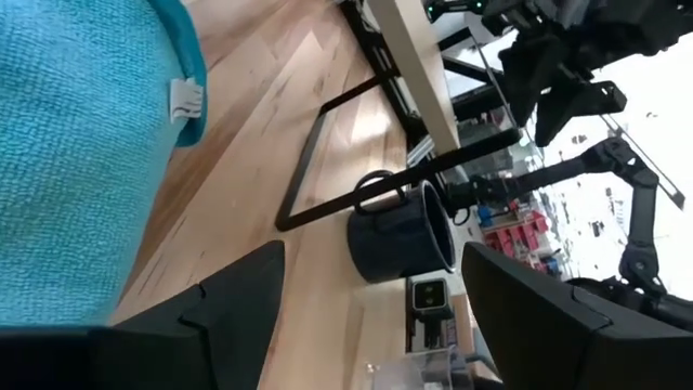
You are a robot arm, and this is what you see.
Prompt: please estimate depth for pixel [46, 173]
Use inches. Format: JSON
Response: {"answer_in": 4.8}

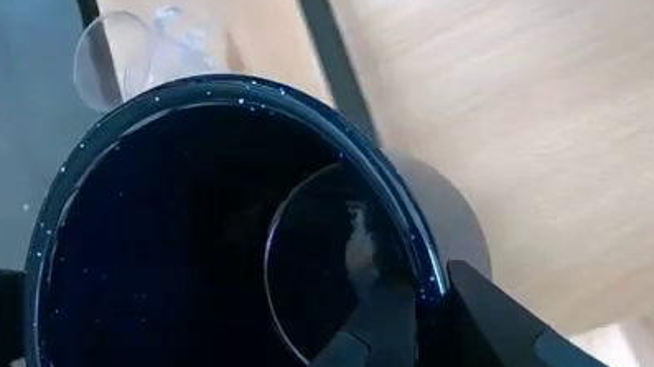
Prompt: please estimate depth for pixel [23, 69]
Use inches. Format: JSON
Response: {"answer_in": 73.5}

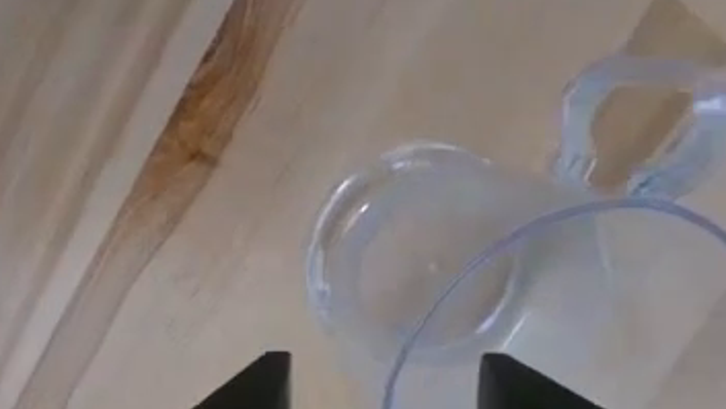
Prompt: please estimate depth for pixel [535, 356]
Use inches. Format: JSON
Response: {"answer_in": 7.7}

